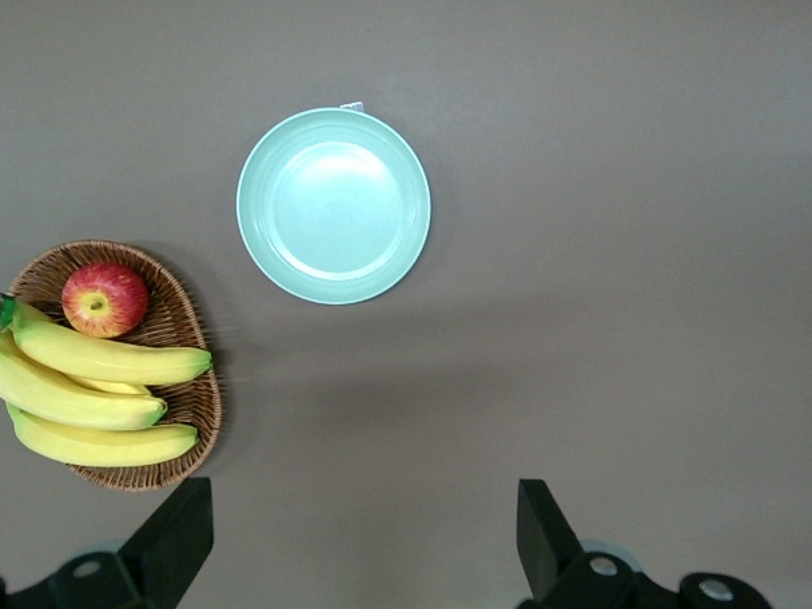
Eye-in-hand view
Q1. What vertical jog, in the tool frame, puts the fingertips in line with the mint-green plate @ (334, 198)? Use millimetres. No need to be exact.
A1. In the wrist camera image, the vertical offset of the mint-green plate from the gripper's pointing line is 129 millimetres up.

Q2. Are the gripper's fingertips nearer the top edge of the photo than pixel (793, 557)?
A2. Yes.

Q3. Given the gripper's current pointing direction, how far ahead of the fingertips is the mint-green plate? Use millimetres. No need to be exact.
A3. Along the gripper's pointing direction, the mint-green plate lies ahead of the fingertips by 391 millimetres.

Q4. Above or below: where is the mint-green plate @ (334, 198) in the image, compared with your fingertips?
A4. In the image, the mint-green plate @ (334, 198) is above the fingertips.

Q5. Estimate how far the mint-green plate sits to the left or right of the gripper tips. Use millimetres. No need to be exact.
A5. Taken left-right from the claw, the mint-green plate is located 58 millimetres left.

